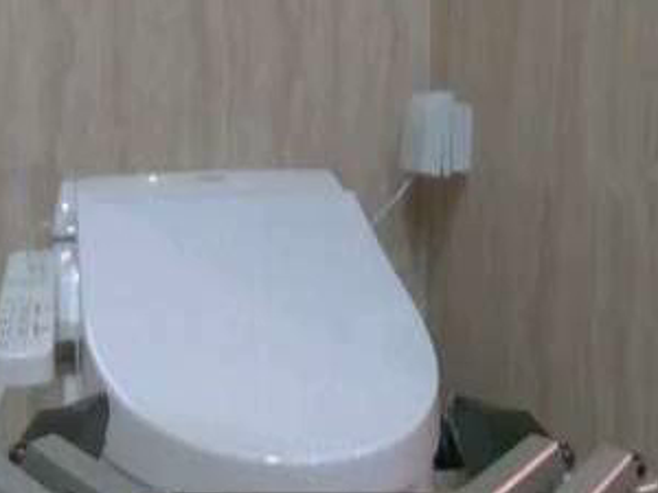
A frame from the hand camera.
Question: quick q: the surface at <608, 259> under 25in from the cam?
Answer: no

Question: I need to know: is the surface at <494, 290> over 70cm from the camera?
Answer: yes

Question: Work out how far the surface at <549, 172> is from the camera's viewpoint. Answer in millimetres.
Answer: Depth: 1045mm.

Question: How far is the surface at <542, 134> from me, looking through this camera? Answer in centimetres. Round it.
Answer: That's 105cm.

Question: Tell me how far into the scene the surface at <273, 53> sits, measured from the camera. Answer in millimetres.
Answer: Around 1216mm.

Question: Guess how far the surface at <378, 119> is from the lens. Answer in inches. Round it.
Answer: It's about 51in away.

